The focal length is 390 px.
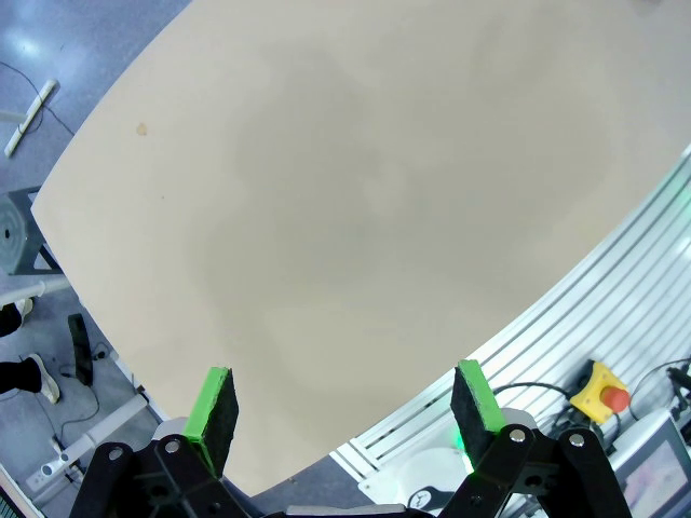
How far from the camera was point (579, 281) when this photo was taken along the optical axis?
1.803 ft

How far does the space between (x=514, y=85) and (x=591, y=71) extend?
116 millimetres

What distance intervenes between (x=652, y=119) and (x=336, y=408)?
22.50 inches

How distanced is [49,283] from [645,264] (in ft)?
5.39

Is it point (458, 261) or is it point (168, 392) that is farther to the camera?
point (168, 392)

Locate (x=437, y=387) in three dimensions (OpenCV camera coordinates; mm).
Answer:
(151, 195, 604)

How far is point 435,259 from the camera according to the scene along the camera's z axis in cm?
43.9

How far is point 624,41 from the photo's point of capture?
0.36m

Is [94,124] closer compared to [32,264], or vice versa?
[94,124]

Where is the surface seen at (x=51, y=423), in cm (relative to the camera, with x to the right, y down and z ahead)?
(-171.5, 91.5, 170.1)

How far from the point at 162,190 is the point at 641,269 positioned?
2.472 ft

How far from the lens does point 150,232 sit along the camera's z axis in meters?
0.48

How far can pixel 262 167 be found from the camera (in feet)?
1.48

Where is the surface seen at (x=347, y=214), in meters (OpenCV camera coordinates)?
(0.003, -0.060, 0.445)

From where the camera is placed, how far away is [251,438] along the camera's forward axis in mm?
501

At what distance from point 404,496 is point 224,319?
15.73 inches

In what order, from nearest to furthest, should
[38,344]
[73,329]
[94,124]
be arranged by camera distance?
[94,124] < [73,329] < [38,344]

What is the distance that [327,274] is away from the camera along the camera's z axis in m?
0.46

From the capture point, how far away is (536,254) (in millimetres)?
423

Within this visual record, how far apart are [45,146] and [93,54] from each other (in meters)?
0.50

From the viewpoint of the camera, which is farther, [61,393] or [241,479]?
[61,393]

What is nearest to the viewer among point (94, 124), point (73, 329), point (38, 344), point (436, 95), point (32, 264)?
point (436, 95)

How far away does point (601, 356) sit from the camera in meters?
0.56
